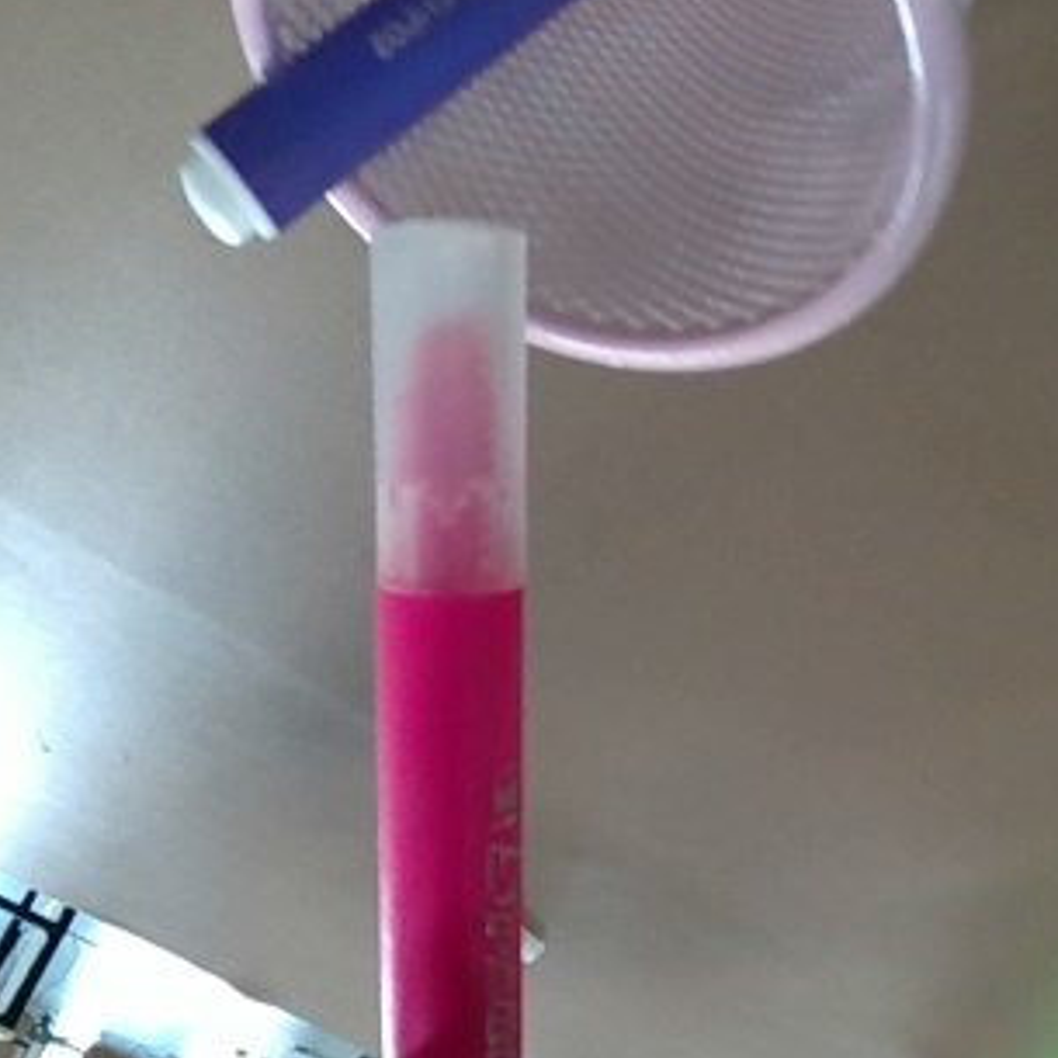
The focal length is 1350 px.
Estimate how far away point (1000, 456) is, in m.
0.318
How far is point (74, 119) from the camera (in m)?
0.332
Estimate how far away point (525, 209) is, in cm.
19.3
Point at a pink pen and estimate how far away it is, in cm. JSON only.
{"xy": [449, 275], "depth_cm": 12.3}
